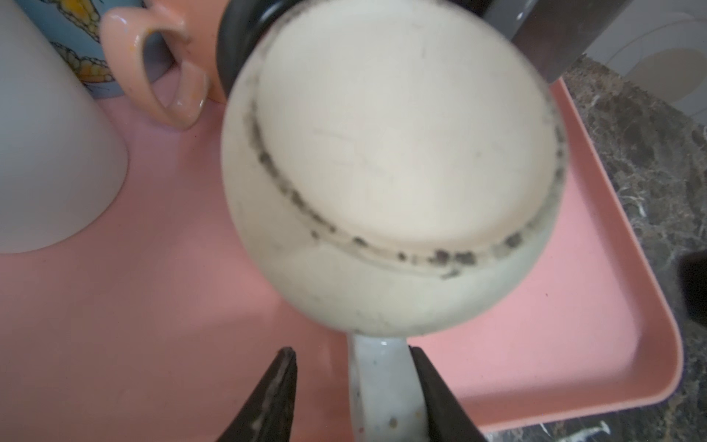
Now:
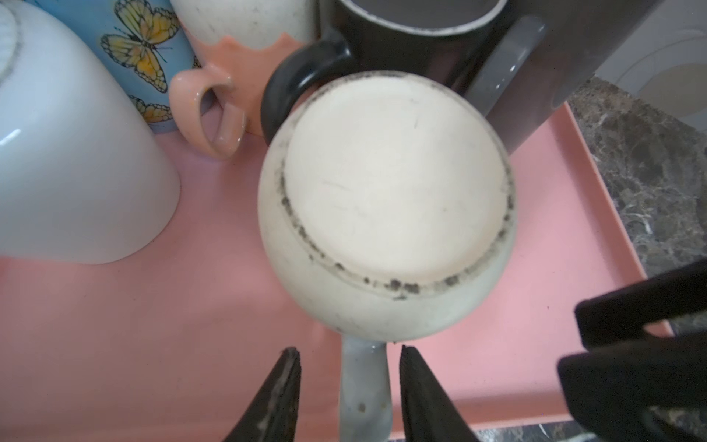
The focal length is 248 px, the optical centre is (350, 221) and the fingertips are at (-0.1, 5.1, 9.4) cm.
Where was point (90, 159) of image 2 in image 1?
out of view
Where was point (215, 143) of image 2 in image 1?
[171, 108]
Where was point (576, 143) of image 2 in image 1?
[573, 120]
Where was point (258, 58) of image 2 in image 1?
out of view
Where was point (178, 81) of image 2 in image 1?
[112, 19]
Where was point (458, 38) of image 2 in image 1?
out of view
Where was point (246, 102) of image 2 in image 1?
[206, 60]
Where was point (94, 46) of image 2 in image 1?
out of view
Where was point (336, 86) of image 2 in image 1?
[314, 4]
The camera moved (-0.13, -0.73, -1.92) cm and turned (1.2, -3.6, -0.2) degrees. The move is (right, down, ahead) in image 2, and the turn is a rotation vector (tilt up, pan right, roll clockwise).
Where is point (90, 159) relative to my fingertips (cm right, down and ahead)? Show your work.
Same point in image 1: out of view, so can't triangulate
Depth: about 9.8 cm
Right of the camera: about -10.4 cm
Down from the camera: about -2.3 cm
From the fingertips = (right, down, depth) - fingertips = (-10.4, -2.3, 9.8) - (-0.1, 5.1, 9.4) = (-10.3, -7.4, 0.4) cm
Would closing now pinch that exact spot? no
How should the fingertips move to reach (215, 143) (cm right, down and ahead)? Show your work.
Same point in image 1: (171, 108)
Lens distortion: small
Without the rotation = (171, 108) rotated by (-1.2, 3.6, 0.2) degrees = (196, 118)
Parallax in y = 118 - 143 = -25 px
Pixels from centre = 118 - 221 = -103 px
Depth = (focal length * move down - pixels from centre * move ahead) / parallax = (248 * (-0.73) - (-103) * (-1.92)) / (-25) = (-181.04 - 197.76) / (-25) = -378.8 / (-25) = 15.2 cm
Right of the camera: about -8.4 cm
Down from the camera: about -4.5 cm
From the fingertips = (right, down, depth) - fingertips = (-8.4, -4.5, 15.2) - (-0.1, 5.1, 9.4) = (-8.3, -9.6, 5.8) cm
Would closing now pinch that exact spot? no
